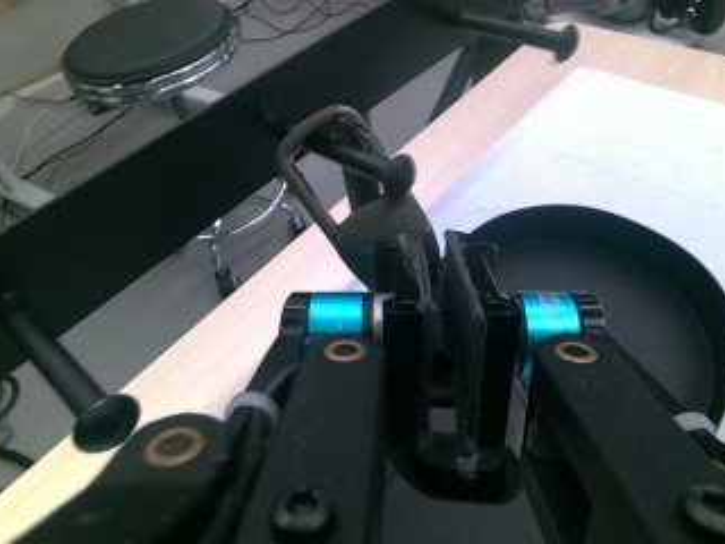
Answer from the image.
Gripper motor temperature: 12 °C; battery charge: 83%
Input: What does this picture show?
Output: It shows a black robot gripper with bright blue parts above a light wooden table, near a black rack with pegs and a round black pan-like object.
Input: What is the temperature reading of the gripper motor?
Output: 12 °C
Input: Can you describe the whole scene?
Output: A black gripper with blue cylindrical parts is in the foreground, over a light wooden table with a white sheet and a round, dark, pan-like object on it. A black bar with protruding pegs runs diagonally across the view, and a dark object with a looped handle is by one of the pegs. Behind it are a round black stool on wheels and some loose cables on the floor.
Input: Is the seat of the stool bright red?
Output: No, it's black.
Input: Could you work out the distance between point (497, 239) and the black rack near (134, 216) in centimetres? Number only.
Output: 23.6
